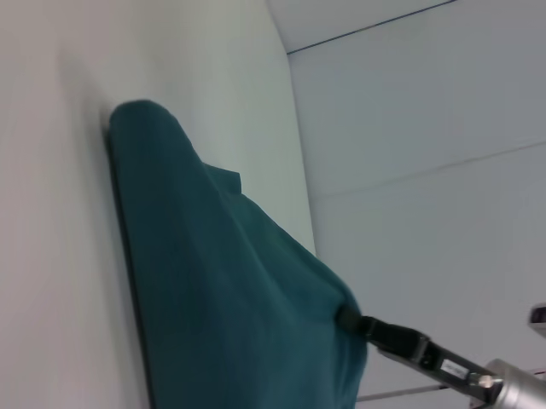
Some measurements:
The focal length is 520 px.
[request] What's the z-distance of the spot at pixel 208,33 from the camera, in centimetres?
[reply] 57.3 centimetres
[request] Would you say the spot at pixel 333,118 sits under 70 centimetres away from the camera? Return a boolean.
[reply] false
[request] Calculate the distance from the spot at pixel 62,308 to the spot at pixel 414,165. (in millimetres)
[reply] 810 millimetres
